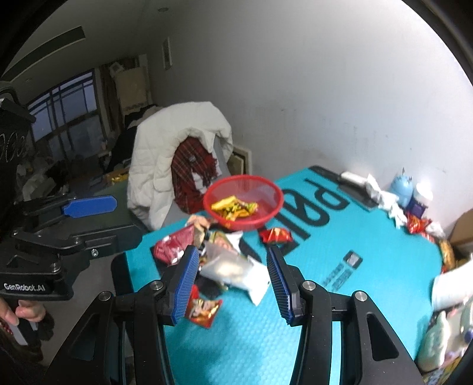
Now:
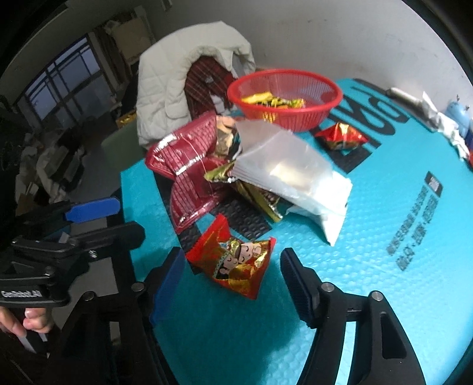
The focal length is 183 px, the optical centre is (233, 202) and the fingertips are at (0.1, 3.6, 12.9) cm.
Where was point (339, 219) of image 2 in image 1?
[261, 292]
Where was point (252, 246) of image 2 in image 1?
[210, 303]
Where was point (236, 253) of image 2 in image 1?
[201, 305]
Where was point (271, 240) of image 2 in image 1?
[220, 300]
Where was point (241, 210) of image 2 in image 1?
[206, 283]
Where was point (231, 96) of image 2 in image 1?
[205, 203]
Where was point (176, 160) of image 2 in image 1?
[170, 253]
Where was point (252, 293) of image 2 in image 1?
[209, 325]
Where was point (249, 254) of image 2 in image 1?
[208, 306]
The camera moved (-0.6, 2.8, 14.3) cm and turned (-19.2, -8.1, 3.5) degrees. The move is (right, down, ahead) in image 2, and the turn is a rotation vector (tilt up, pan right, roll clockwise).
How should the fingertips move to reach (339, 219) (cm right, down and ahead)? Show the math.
Same point in image 1: (261, 292)
Lens distortion: too large to triangulate
Estimated depth ≈ 14.7 cm
Right of the camera ≈ 9.7 cm
Down from the camera ≈ 1.6 cm
From the fingertips = (right, down, depth) - fingertips = (9.7, 1.6, 14.7) - (0.1, 3.6, 12.9) = (9.6, -2.0, 1.8) cm
Between the fingers? no
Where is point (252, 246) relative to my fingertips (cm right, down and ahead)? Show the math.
Same point in image 1: (210, 303)
Lens distortion: too large to triangulate
Estimated depth ≈ 13.9 cm
Right of the camera ≈ 1.5 cm
Down from the camera ≈ 3.5 cm
From the fingertips = (right, down, depth) - fingertips = (1.5, 3.5, 13.9) - (0.1, 3.6, 12.9) = (1.4, -0.1, 1.0) cm
Between the fingers? maybe
